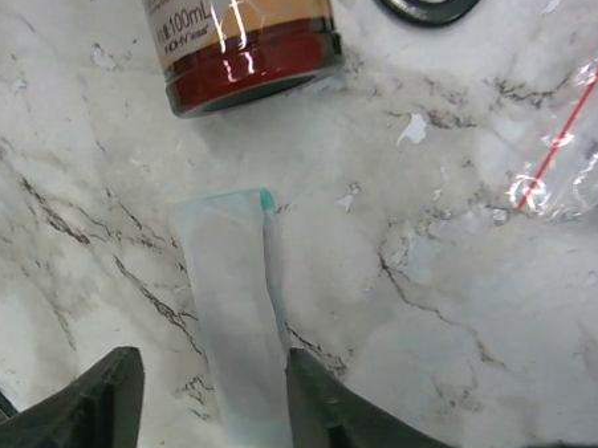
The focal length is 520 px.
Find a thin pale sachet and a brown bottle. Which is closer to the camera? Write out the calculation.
Thin pale sachet: pixel (235, 316), depth ≈ 17.6 cm
Brown bottle: pixel (235, 25), depth ≈ 10.8 cm
Compare the depths: 10.8 < 17.6
Closer to the camera: brown bottle
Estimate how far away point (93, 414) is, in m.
0.10
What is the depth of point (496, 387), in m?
0.17
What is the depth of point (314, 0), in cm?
11.2
